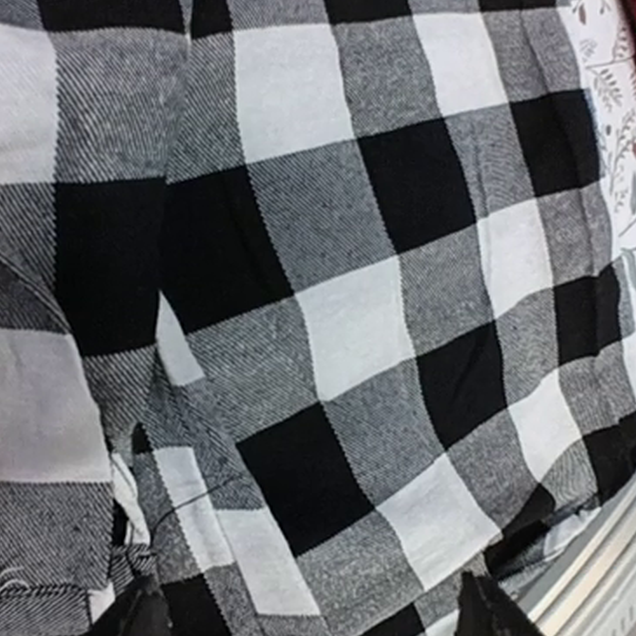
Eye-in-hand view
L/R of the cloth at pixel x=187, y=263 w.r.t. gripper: Left
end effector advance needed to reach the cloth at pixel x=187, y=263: 8.3 centimetres
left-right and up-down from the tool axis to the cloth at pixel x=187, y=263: Left by 3.4 centimetres and up by 3.0 centimetres
